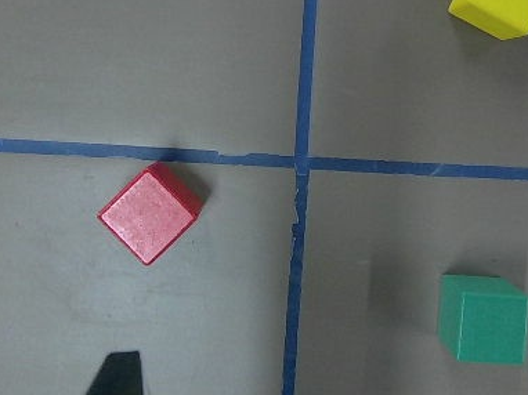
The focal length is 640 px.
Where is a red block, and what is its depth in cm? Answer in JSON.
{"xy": [152, 214], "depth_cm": 43.0}
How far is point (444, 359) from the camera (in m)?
0.50
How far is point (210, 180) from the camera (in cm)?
48.1
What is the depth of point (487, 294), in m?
0.45
